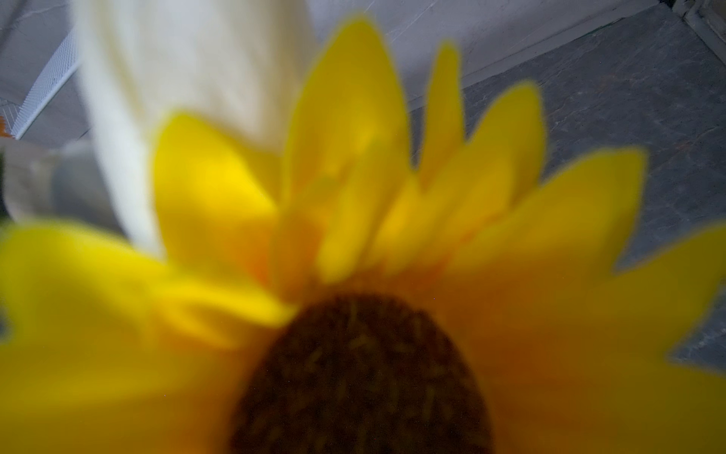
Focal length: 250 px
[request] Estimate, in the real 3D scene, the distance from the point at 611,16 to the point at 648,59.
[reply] 81 mm
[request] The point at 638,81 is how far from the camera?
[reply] 268 mm
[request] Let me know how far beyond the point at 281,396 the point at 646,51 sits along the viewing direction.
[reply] 214 mm
